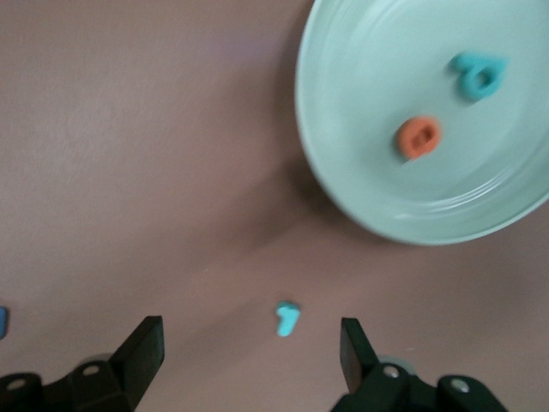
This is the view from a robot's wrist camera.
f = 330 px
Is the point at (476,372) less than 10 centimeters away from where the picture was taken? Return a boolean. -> false
